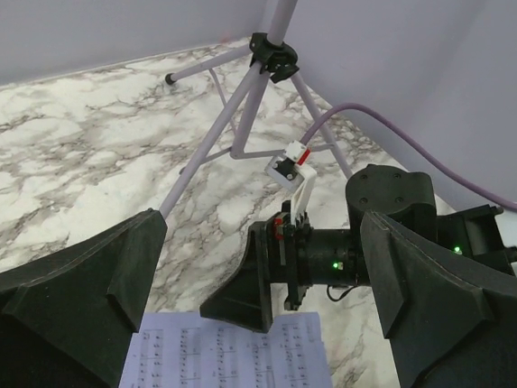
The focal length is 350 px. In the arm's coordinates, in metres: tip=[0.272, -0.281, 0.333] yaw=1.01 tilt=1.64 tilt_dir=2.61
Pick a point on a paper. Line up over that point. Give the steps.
Paper: pixel (179, 349)
Where the gripper would land: below the image
Offset right in the image ≈ -0.004 m
Offset up in the image ≈ 0.045 m
Image right, in the arm's axes = (cos(yaw), sin(yaw)) = (cos(1.01), sin(1.01)) = (0.532, 0.847)
Image up, in the arm's axes = (-sin(yaw), cos(yaw)) = (-0.847, 0.532)
Move = offset right · image right + offset up · image up = -0.004 · (0.532, 0.847) + 0.045 · (-0.847, 0.532) = (-0.040, 0.021) m
Goal = tip + move = (0.272, -0.281) + (-0.040, 0.021) = (0.232, -0.260) m
Distance to move = √((-0.040)² + 0.021²) = 0.045 m
Already lined up (within 0.02 m)? 0.045 ≥ 0.02, so no
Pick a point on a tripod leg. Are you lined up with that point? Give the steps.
Tripod leg: pixel (251, 77)
Where the gripper would land: below the image
Offset right in the image ≈ 0.005 m
Offset up in the image ≈ 0.271 m
Image right, in the arm's axes = (cos(yaw), sin(yaw)) = (cos(1.01), sin(1.01)) = (0.532, 0.847)
Image up, in the arm's axes = (-sin(yaw), cos(yaw)) = (-0.847, 0.532)
Move = offset right · image right + offset up · image up = 0.005 · (0.532, 0.847) + 0.271 · (-0.847, 0.532) = (-0.227, 0.148) m
Goal = tip + move = (0.272, -0.281) + (-0.227, 0.148) = (0.045, -0.133) m
Distance to move = √((-0.227)² + 0.148²) = 0.271 m
Lined up (within 0.02 m)? 0.271 ≥ 0.02, so no
